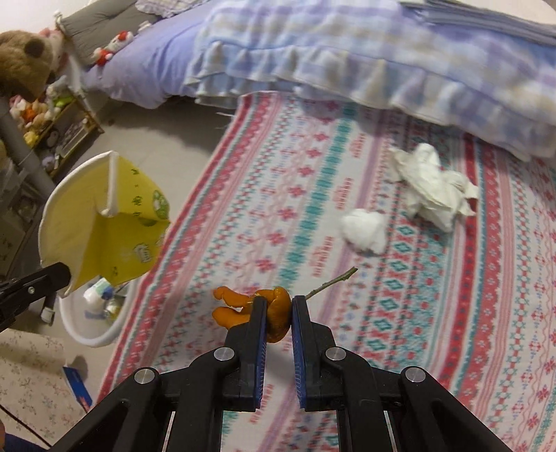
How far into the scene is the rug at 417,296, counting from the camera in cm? 15.9
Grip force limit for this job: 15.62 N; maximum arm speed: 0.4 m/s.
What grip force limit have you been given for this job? The grip force limit is 15.62 N.
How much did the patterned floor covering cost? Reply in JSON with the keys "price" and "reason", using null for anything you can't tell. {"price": null, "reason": "The photo doesn't show what it cost."}
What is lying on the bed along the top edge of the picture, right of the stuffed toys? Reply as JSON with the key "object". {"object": "checked blanket or bedding"}
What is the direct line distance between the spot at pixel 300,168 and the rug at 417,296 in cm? 17.9
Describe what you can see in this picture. Black gripper fingers reach over a patterned rug with crumpled white tissues and a shrivelled orange-brown item near a twig, with a white bin holding a yellow bag on the left and a bed with checked bedding behind.
